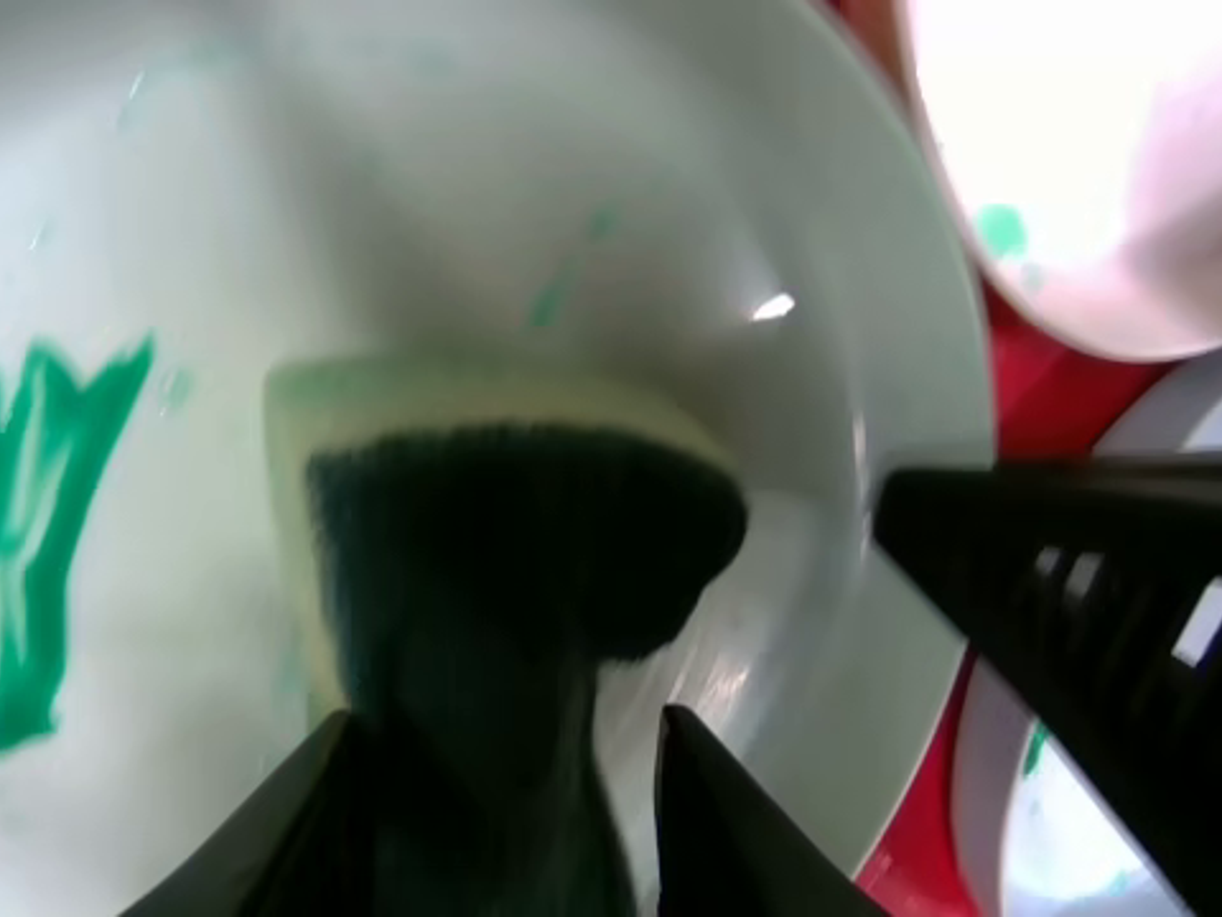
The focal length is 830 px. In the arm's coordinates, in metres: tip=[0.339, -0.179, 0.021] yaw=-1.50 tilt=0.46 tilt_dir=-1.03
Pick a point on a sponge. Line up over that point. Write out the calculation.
Sponge: at (510, 508)
Where the gripper would land: (497, 739)
Offset right in the picture ≈ 0.005 m
Offset up in the picture ≈ 0.026 m
Picture right, in the arm's axes = (cos(yaw), sin(yaw)) = (cos(-1.50), sin(-1.50)) = (0.071, -0.997)
Picture up, in the arm's axes = (-sin(yaw), cos(yaw)) = (0.997, 0.071)
Move = offset right × picture right + offset up × picture up = 0.005 × (0.071, -0.997) + 0.026 × (0.997, 0.071) = (0.026, -0.003) m
Goal = tip + move = (0.339, -0.179) + (0.026, -0.003) = (0.365, -0.182) m
Distance to move = √(0.026² + (-0.003)²) = 0.026 m
Lined up before the move (within 0.02 m)? 0.026 ≥ 0.02, so no
